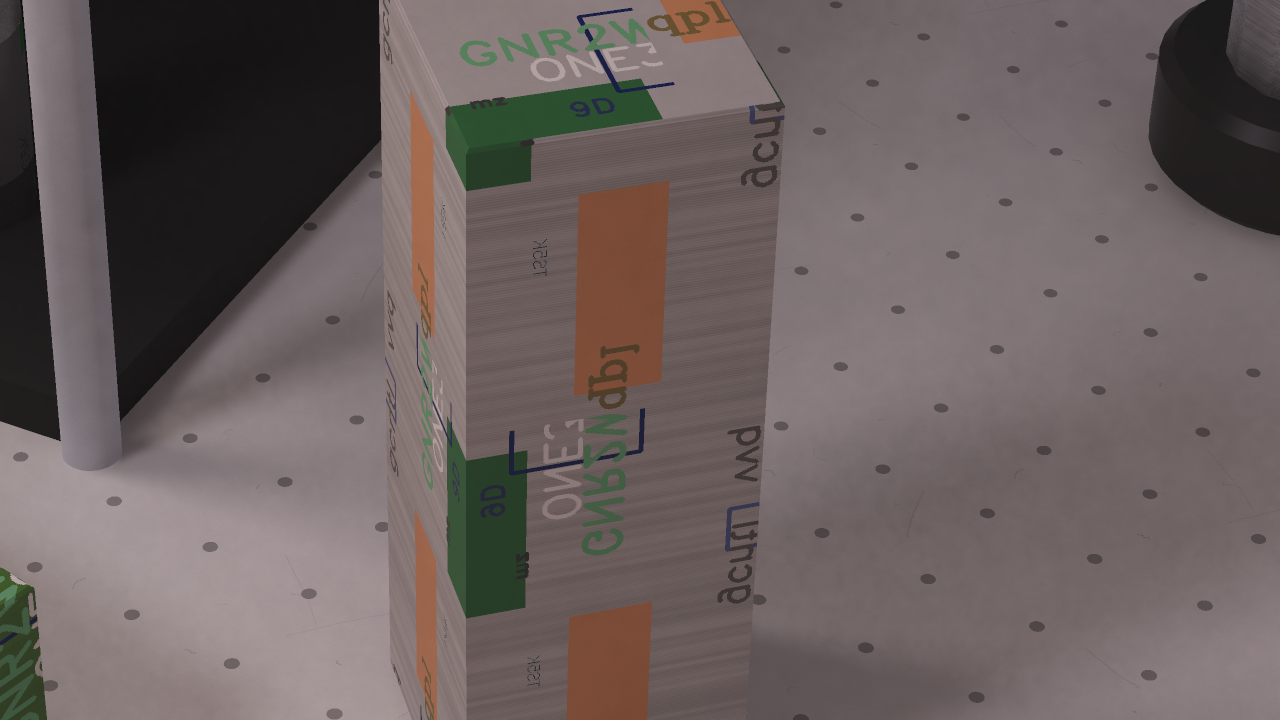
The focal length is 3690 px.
Prompt: Compared with the surface at (538, 449), is the surface at (914, 98) farther from the camera? Write 1 for yes and 0 for no.
Response: 1

Prompt: Tell me how far into the scene the surface at (100, 61) sits, measured from the camera. Answer in centimeters. Digits only.
Response: 109.8

Prompt: What's the camera depth reading for the surface at (220, 253) (centimeters)? Digits only.
Response: 102.5

